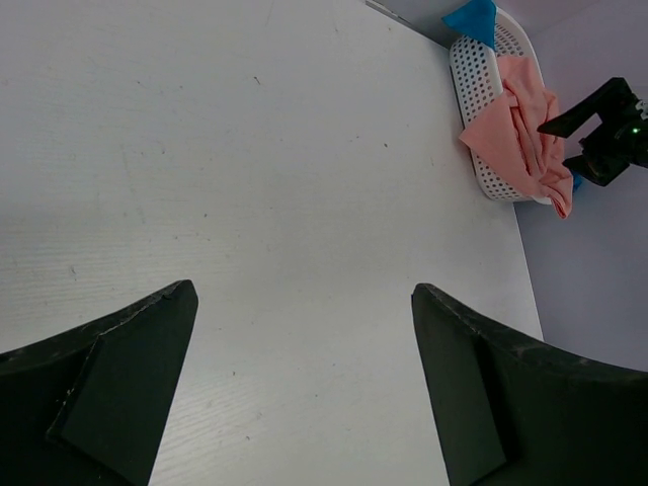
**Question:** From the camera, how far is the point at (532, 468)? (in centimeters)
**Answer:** 7.1 centimetres

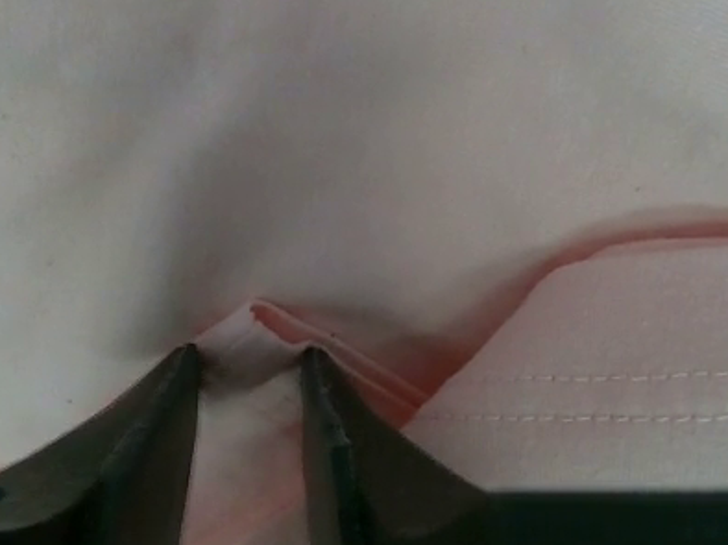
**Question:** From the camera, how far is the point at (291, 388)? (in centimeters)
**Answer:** 14.8 centimetres

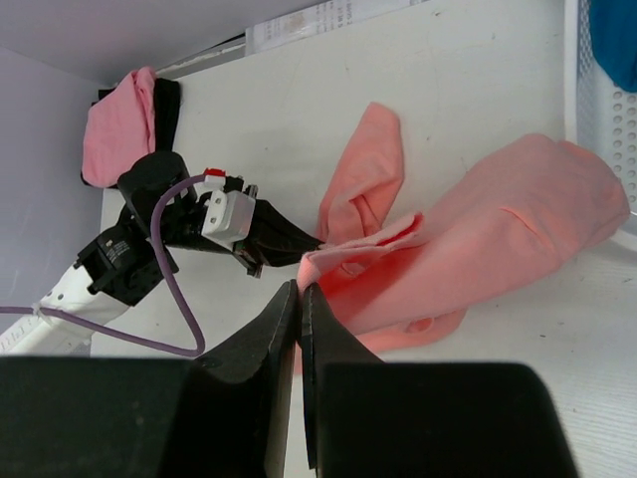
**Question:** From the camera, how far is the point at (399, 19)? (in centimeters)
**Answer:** 50.9 centimetres

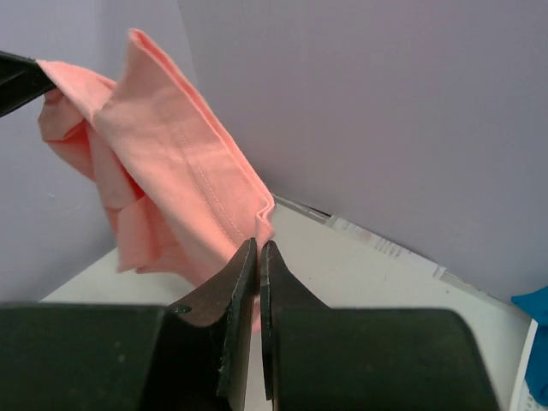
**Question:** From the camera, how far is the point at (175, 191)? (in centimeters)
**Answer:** 19.4 centimetres

